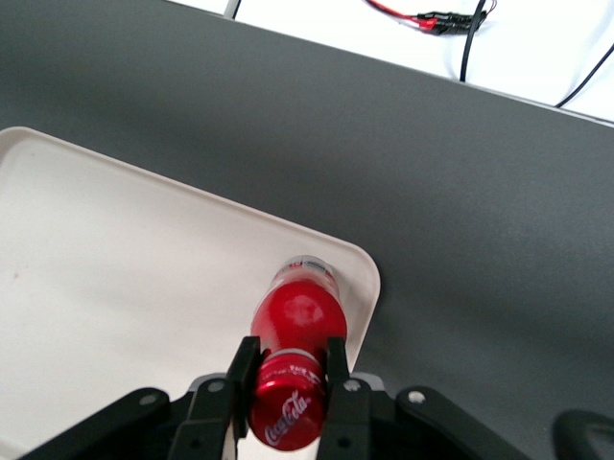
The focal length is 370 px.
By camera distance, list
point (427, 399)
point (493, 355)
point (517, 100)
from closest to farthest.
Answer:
point (427, 399) < point (493, 355) < point (517, 100)

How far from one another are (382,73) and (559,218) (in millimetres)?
199

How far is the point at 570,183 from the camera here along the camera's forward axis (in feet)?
1.030

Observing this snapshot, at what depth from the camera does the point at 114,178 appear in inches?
13.21

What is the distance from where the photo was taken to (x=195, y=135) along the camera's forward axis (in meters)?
0.335

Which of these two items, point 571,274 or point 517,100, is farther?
point 517,100

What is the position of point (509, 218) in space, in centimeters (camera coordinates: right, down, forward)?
(16.9, -1.1, 31.3)

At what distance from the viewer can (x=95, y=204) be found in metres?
0.334

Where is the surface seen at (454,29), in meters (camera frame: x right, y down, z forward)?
(0.131, -0.185, 0.337)

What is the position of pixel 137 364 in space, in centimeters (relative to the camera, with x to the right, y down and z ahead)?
(-15.0, 11.6, 31.6)

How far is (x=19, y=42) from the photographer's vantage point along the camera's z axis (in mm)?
355

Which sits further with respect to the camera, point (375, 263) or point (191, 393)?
point (375, 263)

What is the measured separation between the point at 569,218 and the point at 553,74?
0.133 meters

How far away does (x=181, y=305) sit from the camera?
31.9 cm

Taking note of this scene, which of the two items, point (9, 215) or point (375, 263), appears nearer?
point (375, 263)

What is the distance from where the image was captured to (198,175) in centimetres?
33.1

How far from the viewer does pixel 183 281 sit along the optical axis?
0.322m

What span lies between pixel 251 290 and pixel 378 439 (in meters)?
0.232

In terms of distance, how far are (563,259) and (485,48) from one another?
201 mm

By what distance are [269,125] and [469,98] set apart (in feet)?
0.589

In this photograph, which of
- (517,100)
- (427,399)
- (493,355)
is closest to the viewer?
(427,399)

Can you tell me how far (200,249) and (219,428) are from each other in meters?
0.248

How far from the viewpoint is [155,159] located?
33.5 centimetres
